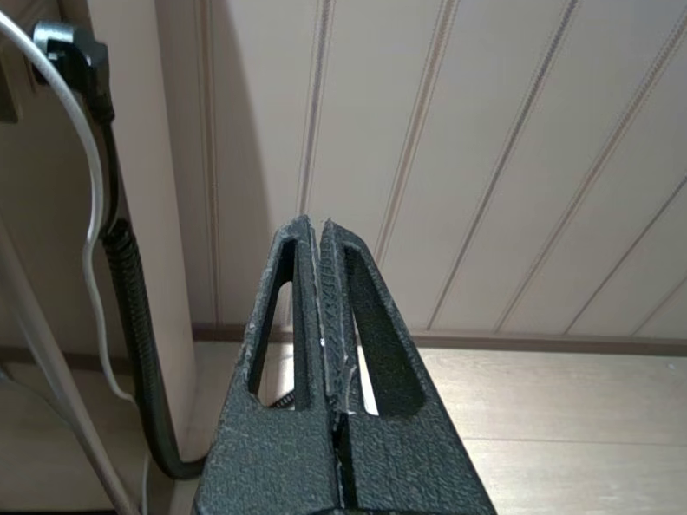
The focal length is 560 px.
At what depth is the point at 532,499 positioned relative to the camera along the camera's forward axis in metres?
0.93

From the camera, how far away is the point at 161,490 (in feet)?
2.59

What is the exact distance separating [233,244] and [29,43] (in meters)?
0.56

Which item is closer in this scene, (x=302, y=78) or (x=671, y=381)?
(x=302, y=78)

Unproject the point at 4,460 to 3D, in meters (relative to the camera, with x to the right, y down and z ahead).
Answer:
(-0.529, 0.319, 0.810)

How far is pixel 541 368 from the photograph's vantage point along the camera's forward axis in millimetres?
1091

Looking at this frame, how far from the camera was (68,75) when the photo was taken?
287 mm

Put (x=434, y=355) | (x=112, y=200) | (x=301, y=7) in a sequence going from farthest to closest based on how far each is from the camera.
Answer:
(x=434, y=355) > (x=301, y=7) > (x=112, y=200)

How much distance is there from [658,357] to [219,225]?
88.2 cm

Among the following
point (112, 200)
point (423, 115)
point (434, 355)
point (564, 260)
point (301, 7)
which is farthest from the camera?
point (434, 355)

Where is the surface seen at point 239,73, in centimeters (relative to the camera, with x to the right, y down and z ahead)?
(-11.5, -20.5, 61.2)

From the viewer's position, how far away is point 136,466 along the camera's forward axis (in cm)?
77.0

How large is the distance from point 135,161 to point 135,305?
12.4 cm

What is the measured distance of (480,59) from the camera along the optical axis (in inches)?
24.72

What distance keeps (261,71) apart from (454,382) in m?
0.68

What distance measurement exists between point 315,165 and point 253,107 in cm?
11.7

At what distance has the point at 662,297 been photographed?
1004 mm

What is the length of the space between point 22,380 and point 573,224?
917 millimetres

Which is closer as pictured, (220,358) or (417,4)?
(417,4)

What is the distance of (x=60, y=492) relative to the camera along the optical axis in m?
0.79

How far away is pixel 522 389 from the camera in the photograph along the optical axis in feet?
3.46

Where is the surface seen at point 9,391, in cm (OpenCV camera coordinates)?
(-56.9, 22.9, 88.6)

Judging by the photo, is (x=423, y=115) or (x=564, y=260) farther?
(x=564, y=260)
